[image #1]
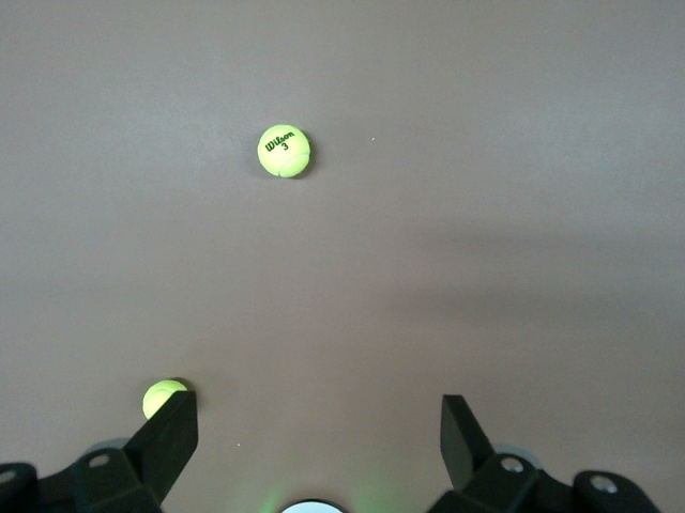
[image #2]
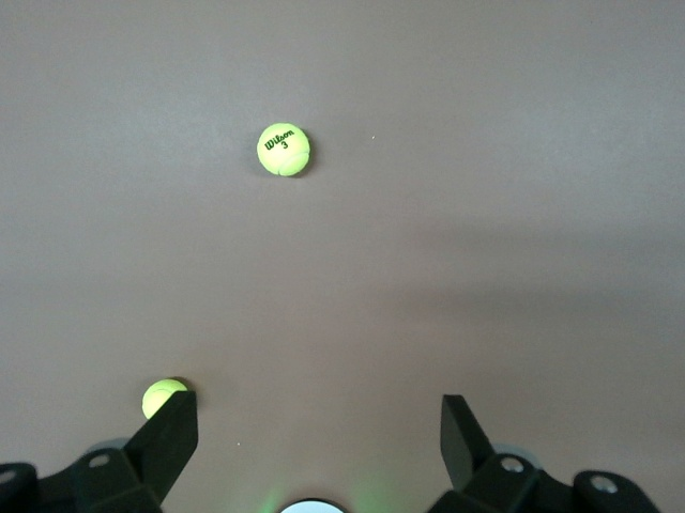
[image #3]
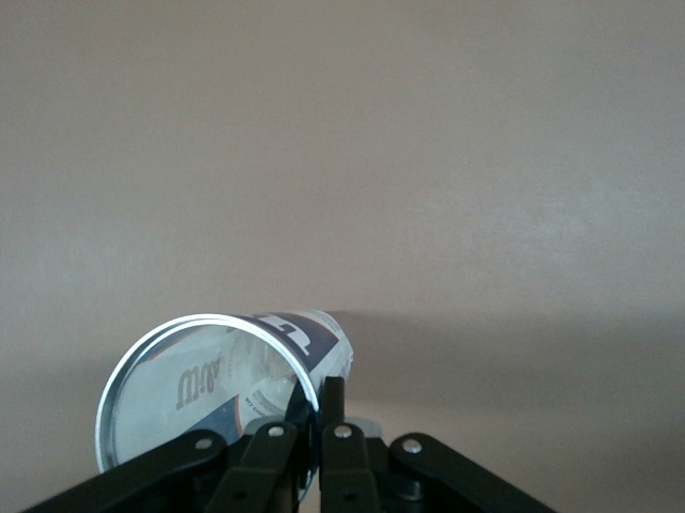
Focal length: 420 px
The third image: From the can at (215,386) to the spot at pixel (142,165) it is 25.3 cm.
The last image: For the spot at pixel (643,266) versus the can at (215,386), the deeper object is the spot at pixel (643,266).
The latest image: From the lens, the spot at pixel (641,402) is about 34.9 cm away.
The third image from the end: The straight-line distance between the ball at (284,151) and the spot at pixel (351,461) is 50.1 cm.
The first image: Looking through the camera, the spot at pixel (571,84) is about 56.5 cm away.
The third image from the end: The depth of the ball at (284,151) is 53.1 cm.
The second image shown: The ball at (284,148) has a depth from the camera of 52.7 cm.
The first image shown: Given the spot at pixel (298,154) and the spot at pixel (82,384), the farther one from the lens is the spot at pixel (82,384).
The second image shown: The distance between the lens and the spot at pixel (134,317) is 63.4 cm.
